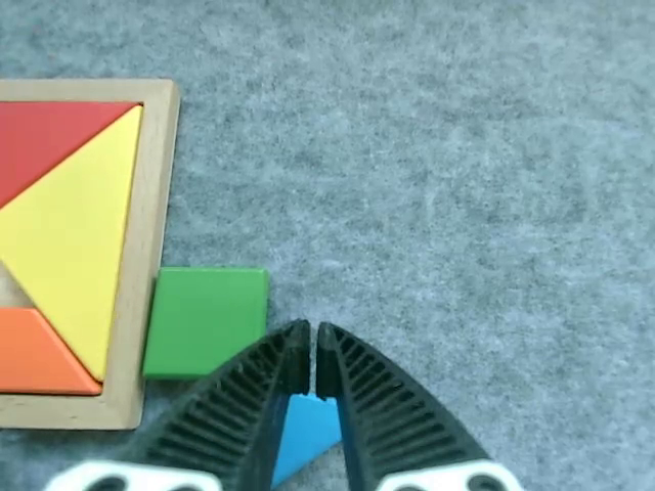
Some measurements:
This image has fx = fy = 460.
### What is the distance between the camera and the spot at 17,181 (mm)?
157 millimetres.

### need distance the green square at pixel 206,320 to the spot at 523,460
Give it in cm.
10.6 centimetres.

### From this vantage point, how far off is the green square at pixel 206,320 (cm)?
14.4 centimetres.

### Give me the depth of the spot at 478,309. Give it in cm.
15.4 centimetres.

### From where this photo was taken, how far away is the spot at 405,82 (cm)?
18.1 centimetres.

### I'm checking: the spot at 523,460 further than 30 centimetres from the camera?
No.

